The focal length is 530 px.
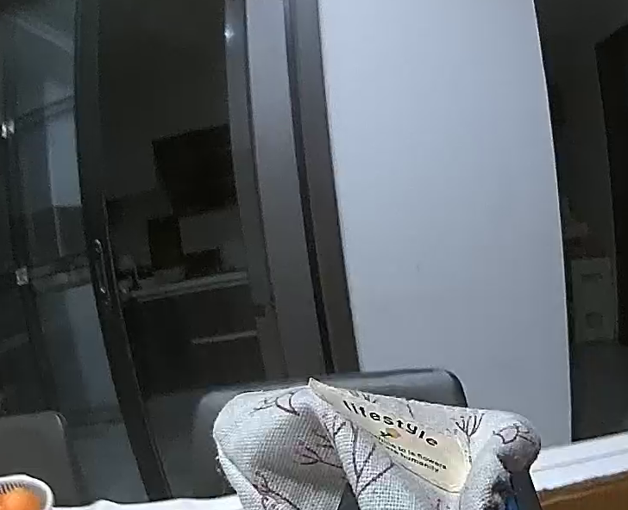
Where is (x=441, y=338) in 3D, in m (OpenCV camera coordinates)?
(0.336, 0.222, 1.366)

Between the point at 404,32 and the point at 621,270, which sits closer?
the point at 404,32

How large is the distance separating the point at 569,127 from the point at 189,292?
2789 millimetres

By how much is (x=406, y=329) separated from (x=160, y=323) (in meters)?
2.434

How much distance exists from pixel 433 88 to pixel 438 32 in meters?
0.164

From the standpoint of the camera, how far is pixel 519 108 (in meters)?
1.304

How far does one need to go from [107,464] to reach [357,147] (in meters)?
1.298

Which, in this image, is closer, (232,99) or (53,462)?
(53,462)

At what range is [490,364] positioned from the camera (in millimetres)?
1357

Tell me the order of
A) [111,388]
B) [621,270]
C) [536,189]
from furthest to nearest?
[621,270], [111,388], [536,189]

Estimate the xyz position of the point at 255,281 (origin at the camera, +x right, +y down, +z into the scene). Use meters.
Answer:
(-0.185, 0.079, 1.683)

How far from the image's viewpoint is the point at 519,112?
130.5 cm

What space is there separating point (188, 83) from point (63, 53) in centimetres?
195.9

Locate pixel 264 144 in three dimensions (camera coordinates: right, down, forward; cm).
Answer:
(-15.6, -33.1, 156.5)

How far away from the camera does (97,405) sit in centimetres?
162.2

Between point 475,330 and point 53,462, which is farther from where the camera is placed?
point 475,330

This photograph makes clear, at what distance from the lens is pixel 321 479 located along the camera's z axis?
0.109 meters

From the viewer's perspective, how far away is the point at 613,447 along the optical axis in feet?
1.703

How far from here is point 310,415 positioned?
0.371ft

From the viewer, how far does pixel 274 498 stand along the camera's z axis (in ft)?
0.357

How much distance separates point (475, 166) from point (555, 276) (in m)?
0.367

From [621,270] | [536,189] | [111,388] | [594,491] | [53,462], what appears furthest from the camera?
[621,270]

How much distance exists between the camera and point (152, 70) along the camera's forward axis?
3457 mm
